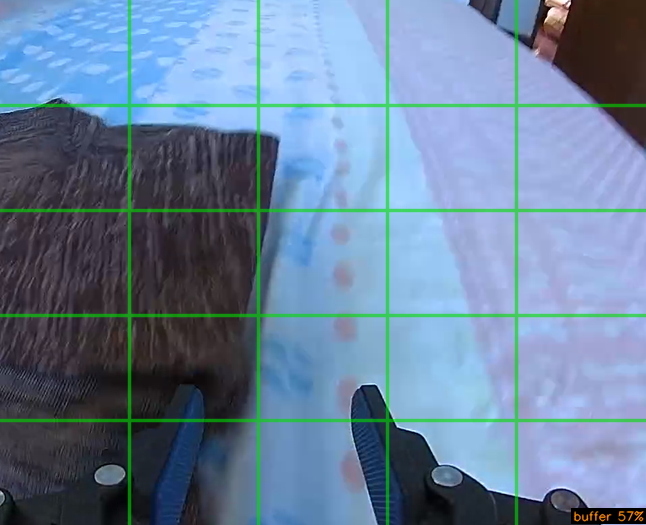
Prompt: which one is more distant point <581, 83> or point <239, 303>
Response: point <581, 83>

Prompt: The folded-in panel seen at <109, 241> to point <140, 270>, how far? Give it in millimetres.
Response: 29 mm

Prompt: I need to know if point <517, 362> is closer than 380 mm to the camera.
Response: yes

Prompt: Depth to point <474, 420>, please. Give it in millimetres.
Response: 155 mm

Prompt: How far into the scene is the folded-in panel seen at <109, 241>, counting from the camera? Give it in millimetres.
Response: 191 mm

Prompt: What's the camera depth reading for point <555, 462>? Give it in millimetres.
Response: 142 mm

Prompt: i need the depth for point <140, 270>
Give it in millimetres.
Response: 181 mm

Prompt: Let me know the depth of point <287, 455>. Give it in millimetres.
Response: 138 mm

